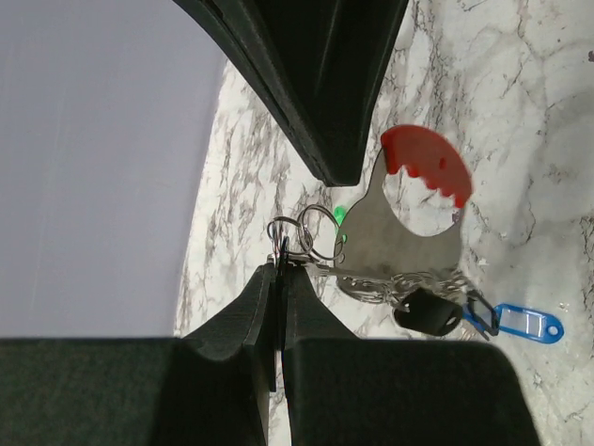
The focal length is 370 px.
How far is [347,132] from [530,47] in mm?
261

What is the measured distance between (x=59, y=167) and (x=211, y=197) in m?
0.235

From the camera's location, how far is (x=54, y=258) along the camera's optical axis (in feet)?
1.907

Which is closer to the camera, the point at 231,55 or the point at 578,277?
the point at 231,55

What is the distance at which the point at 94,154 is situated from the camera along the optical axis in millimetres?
586

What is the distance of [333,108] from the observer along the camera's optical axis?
0.429 feet

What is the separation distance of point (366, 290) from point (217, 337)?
0.327 ft

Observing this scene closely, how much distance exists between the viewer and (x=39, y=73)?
517 millimetres

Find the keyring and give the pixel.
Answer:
[284,244]

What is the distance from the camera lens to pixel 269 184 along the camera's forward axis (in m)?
0.540

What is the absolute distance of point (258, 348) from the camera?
0.079m

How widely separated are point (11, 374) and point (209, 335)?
0.160 feet

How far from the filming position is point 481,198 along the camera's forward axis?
315mm

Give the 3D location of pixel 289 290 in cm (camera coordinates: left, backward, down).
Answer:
(0.2, -11.5, 2.1)

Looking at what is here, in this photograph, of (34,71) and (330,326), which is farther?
(34,71)

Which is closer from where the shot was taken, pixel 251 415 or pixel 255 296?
pixel 251 415

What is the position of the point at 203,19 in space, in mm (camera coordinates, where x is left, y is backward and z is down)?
(31, -121, -67)

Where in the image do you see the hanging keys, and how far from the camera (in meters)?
[374, 237], 0.161 meters

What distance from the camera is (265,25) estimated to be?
0.110 m
